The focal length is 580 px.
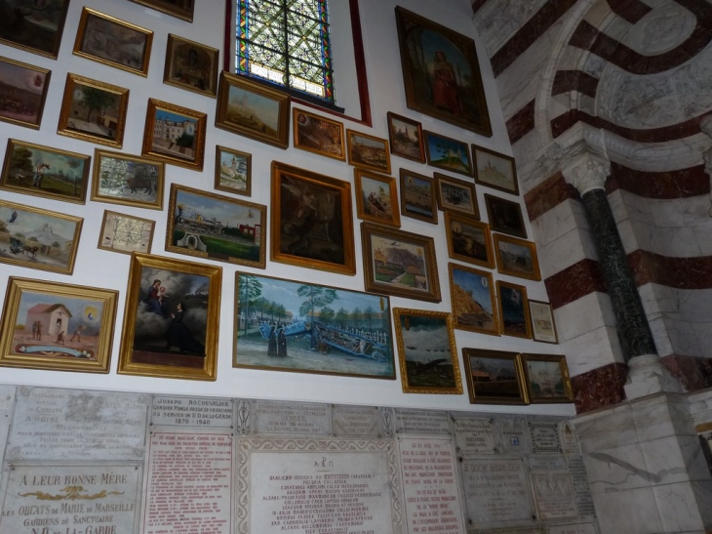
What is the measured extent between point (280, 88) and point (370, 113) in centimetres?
120

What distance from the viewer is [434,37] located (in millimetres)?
9070

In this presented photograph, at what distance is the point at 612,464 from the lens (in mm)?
6297

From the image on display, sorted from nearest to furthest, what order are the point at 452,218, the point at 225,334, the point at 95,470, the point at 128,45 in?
the point at 95,470, the point at 225,334, the point at 128,45, the point at 452,218

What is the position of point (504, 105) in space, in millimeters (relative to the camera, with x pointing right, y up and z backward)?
(2313, 2502, -9078)

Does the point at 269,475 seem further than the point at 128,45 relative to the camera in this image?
No

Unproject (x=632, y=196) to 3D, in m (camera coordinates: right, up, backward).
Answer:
(3.69, 0.94, -7.78)

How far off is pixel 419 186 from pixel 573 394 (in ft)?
10.3

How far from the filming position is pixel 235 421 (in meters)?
4.91

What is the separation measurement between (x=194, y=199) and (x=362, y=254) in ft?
6.13

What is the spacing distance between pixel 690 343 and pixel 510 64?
4.90 m

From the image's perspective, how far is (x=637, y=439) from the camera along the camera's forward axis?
6137 mm

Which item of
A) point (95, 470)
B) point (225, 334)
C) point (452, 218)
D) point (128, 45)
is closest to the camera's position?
point (95, 470)

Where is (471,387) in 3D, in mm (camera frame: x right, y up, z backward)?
(1244, -1291, -6285)

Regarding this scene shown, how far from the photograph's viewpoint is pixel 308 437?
203 inches

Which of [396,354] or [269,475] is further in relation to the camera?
[396,354]

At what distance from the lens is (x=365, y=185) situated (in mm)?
6863

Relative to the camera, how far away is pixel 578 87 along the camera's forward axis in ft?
26.4

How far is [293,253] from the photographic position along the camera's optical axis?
5945 millimetres

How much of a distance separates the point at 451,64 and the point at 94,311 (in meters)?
6.61

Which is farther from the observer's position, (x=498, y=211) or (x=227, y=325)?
(x=498, y=211)

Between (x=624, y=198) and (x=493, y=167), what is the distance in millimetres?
1766

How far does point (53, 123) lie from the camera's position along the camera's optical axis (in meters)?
5.34
